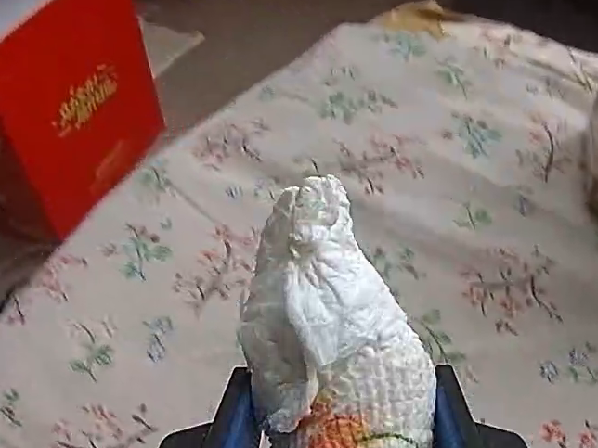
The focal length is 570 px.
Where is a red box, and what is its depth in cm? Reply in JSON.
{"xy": [17, 102], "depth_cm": 49.7}
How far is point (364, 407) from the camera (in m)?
0.097
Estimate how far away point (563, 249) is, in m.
0.297
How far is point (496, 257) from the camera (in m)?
0.293
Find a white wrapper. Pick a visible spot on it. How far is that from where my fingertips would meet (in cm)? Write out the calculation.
Where the fingertips would meet: pixel (342, 395), depth ~ 13.1 cm
White wrapper: pixel (342, 370), depth ~ 9.9 cm
Forward = object depth - fingertip depth = 9.9 - 13.1 = -3.2 cm
Right of the fingertips ~ 0.0 cm
Down from the fingertips ~ -1.3 cm
Straight-line distance = sqrt(forward**2 + right**2 + down**2) = sqrt((-3.2)**2 + 0.0**2 + (-1.3)**2) = 3.5 cm
